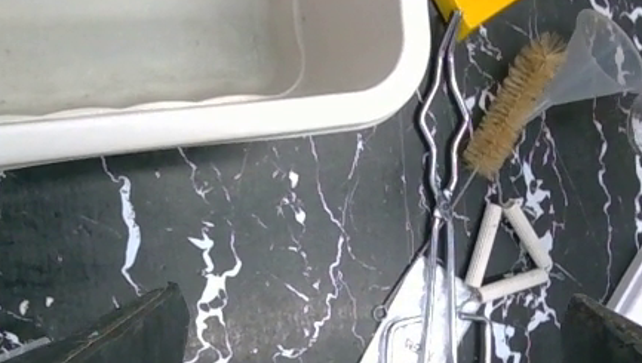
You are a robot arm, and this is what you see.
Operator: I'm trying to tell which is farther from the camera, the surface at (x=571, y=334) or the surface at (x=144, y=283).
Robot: surface at (x=144, y=283)
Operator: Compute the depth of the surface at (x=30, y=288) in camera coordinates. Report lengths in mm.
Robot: 333
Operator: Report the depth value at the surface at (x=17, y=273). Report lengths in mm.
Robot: 331
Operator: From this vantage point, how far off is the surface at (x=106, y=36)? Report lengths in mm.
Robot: 338
